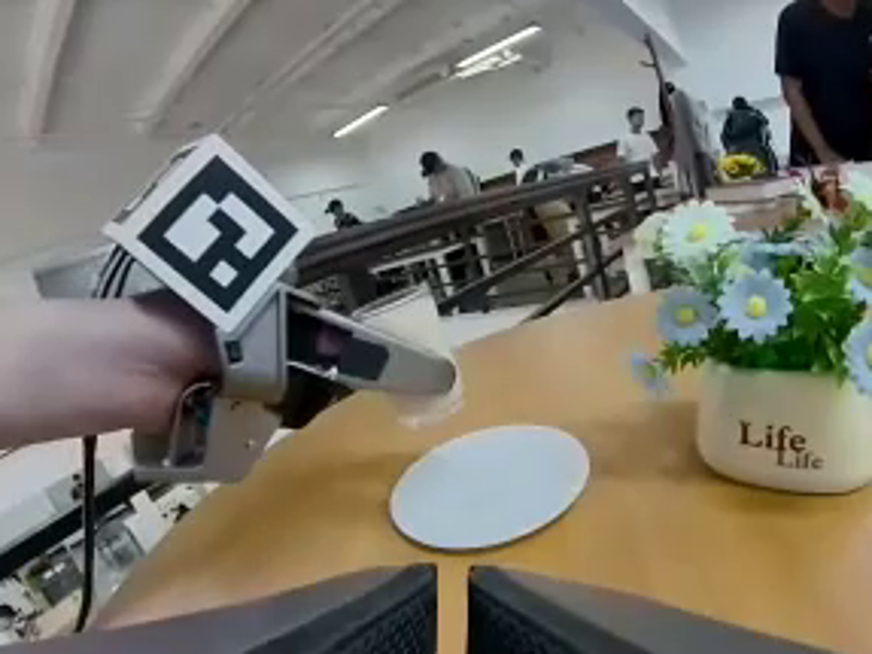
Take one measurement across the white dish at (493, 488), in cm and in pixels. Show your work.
True span ≈ 15.1 cm
Edges: (392, 520), (585, 456)
Apparent span = sqrt((585 - 392)^2 + (520 - 456)^2) = 203 px
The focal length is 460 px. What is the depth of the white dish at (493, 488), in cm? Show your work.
Distance from the camera = focal length * true span / apparent span = 460 * 15.1 / 203 = 34.2 cm
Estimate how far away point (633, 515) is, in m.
0.269
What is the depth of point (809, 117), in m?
1.419
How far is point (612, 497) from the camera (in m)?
0.293
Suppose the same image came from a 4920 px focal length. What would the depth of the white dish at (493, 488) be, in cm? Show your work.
Distance from the camera = focal length * true span / apparent span = 4920 * 15.1 / 203 = 366.0 cm
